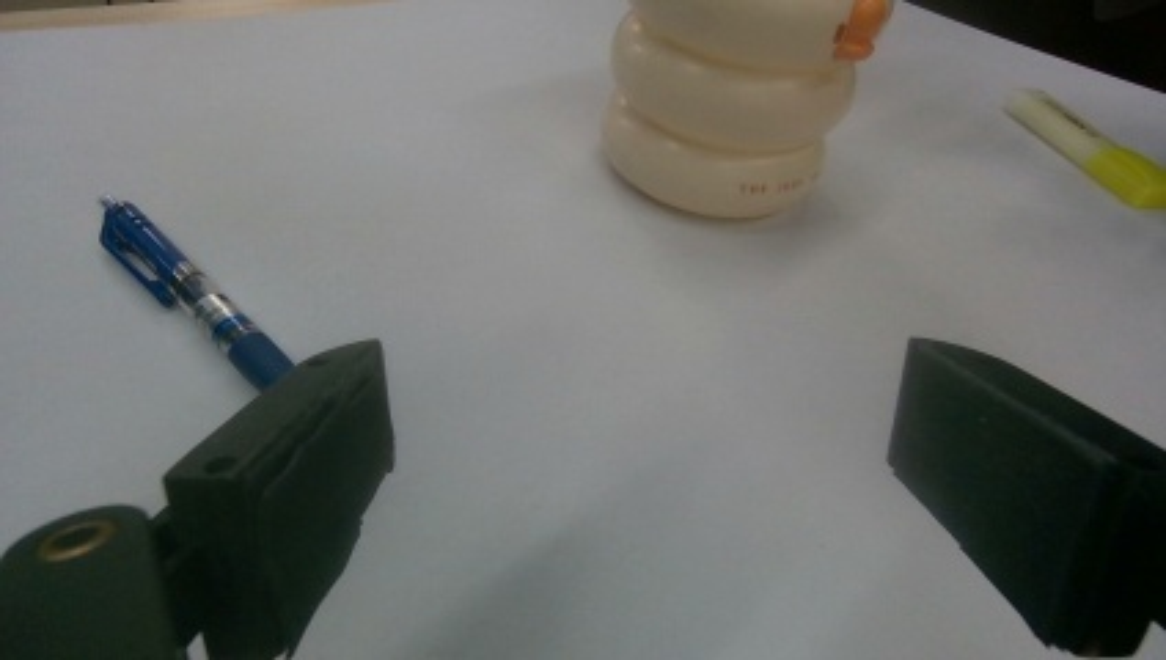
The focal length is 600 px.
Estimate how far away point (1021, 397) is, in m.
0.072
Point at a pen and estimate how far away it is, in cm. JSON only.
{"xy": [193, 281], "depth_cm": 18.7}
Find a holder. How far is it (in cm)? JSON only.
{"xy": [730, 116], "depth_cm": 22.0}
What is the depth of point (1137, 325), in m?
0.244
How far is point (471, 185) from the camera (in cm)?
25.7
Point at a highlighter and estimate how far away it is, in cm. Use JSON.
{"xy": [1093, 149], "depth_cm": 33.9}
